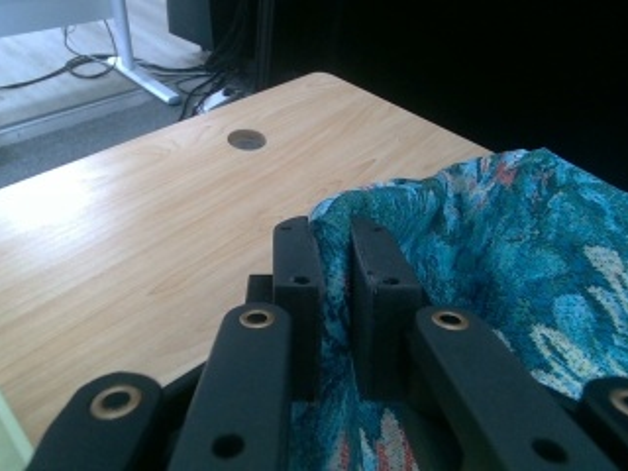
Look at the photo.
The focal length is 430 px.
camera-to-spot at pixel (187, 265) distance: 38 centimeters
camera-to-spot at pixel (53, 277) distance: 35 centimeters
camera-to-spot at pixel (63, 30) distance: 214 centimeters
